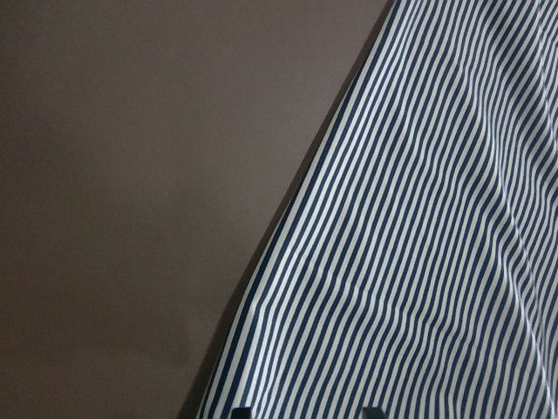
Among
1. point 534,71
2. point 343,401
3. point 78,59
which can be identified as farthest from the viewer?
point 534,71

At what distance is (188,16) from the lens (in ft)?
0.69

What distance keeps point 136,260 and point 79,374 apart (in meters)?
0.05

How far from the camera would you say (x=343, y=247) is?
0.23 metres

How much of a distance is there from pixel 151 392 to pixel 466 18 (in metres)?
0.31

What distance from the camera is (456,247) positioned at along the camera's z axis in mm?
260

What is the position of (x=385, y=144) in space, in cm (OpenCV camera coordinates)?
(6.5, -4.1, 24.7)

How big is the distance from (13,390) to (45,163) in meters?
0.09

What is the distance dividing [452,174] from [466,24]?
11.1 centimetres

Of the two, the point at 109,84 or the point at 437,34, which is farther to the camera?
the point at 437,34

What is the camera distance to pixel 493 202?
276mm

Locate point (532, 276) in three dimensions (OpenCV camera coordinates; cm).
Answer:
(17.7, 4.5, 28.3)

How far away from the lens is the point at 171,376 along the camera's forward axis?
0.19 meters

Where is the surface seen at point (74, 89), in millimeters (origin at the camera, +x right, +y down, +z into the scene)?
(-93, -56, 184)

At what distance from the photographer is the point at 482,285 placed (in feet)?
0.87

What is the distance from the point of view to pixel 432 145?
0.26 metres

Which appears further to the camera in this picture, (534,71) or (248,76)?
(534,71)

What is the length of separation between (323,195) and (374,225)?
38 mm

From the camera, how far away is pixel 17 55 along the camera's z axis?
0.578 feet

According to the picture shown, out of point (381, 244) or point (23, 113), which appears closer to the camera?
point (23, 113)

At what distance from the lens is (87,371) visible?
0.566 ft

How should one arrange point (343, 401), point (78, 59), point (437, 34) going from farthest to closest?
1. point (437, 34)
2. point (343, 401)
3. point (78, 59)

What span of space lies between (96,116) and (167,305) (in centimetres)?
9.3
